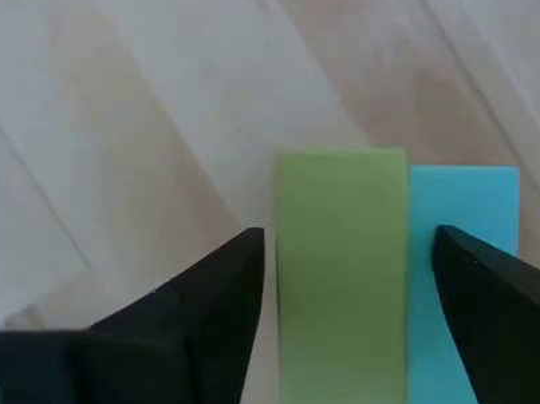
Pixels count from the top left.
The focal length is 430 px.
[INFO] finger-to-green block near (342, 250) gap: 1 cm
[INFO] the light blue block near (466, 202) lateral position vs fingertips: Right: 3 cm
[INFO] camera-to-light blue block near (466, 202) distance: 11 cm
